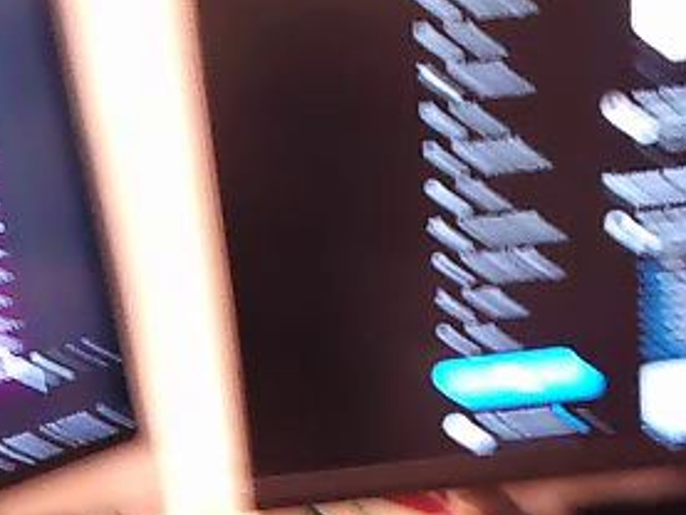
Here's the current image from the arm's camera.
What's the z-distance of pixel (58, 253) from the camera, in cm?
52.3 cm

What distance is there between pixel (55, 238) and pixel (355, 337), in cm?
14.7 cm

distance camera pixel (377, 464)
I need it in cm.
51.5 cm

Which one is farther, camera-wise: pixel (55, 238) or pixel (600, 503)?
pixel (600, 503)

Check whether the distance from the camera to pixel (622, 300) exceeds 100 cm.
no

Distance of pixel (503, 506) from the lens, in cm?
67.6 cm

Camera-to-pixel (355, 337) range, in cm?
50.0 cm

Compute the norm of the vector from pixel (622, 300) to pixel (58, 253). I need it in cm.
25.9 cm

